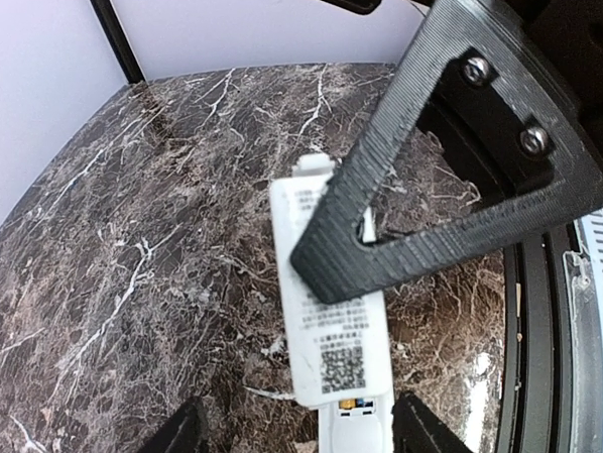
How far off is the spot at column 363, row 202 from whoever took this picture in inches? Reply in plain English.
The camera is separated from the spot at column 363, row 202 by 2.9 in.

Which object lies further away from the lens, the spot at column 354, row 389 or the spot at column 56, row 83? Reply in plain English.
Ranking the spot at column 354, row 389 and the spot at column 56, row 83 by depth, the farther comes out as the spot at column 56, row 83.

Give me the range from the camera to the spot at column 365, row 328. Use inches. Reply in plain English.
From the viewpoint of this photo, the spot at column 365, row 328 is 3.0 in away.

